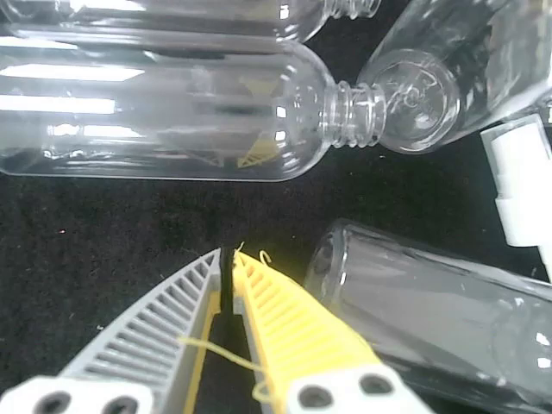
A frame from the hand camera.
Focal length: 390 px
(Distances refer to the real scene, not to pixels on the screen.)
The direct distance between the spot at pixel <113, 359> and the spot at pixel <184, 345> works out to 1.7 centimetres.
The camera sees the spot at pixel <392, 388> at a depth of 8.5 centimetres.
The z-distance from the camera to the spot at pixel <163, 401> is 8.3 centimetres.
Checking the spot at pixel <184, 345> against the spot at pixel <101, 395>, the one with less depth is the spot at pixel <101, 395>.
